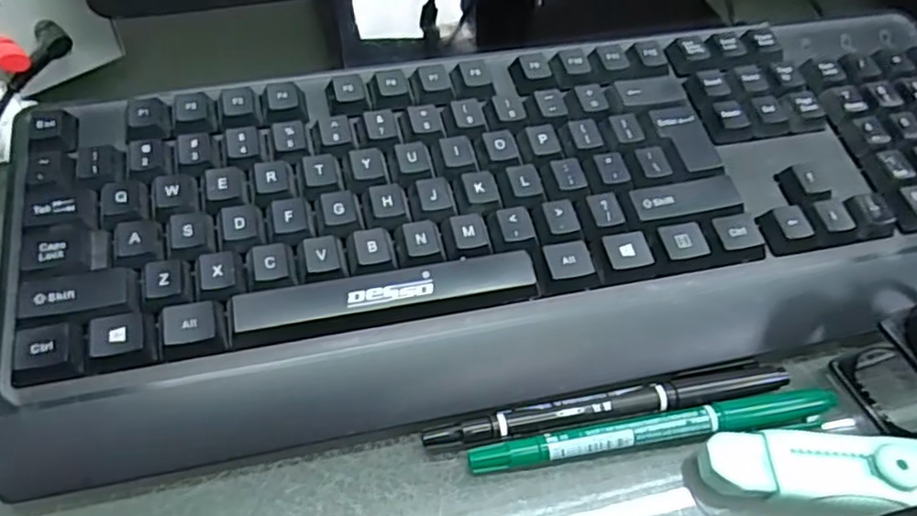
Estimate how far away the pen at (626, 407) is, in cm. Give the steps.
Opposite edges: (420, 443), (786, 371)
Physical size across the line of sight ≈ 14.0 cm
Apparent size = √((786 - 420)² + (443 - 371)²) = 373 px
Focal length ≈ 660 px
Depth = focal length × physical size / apparent size = 660 × 14.0 / 373 = 24.8 cm
